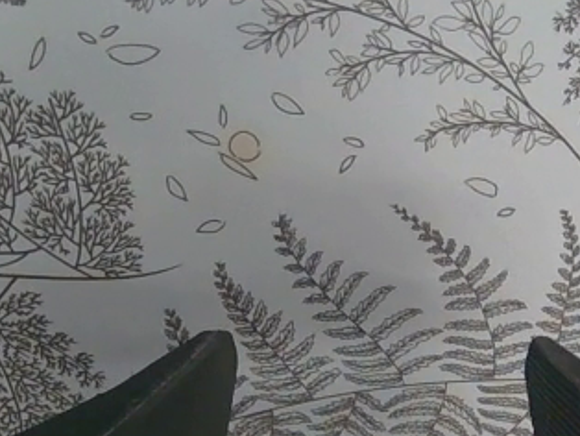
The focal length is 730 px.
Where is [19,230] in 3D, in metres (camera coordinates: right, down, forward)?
(-0.064, 0.003, 0.182)

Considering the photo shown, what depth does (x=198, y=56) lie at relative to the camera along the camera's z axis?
6.72 inches

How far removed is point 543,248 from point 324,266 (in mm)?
57

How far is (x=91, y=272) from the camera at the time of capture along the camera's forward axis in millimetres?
184

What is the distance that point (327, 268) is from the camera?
183 millimetres

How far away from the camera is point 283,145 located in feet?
0.57

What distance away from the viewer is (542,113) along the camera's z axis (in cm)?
17.2

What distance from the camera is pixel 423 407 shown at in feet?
0.63

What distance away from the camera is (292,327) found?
0.613 feet

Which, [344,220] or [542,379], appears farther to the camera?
[344,220]

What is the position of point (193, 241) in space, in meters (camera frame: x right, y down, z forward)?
(-0.023, 0.006, 0.181)

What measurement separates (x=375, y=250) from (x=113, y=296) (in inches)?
2.61

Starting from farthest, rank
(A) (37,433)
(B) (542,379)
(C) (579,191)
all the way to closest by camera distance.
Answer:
(C) (579,191) > (B) (542,379) > (A) (37,433)

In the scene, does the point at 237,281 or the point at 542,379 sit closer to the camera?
the point at 542,379

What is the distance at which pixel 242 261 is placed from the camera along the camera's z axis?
7.18 inches

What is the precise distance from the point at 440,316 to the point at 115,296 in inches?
3.24

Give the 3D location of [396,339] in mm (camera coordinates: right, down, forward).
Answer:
(28, 32, 187)

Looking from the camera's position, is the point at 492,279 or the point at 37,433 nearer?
the point at 37,433

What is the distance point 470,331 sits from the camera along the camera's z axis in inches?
7.32

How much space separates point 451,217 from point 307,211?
0.118 feet

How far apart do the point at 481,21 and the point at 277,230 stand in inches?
2.72

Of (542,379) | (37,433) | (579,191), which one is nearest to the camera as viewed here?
(37,433)

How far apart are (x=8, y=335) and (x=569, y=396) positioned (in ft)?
0.46
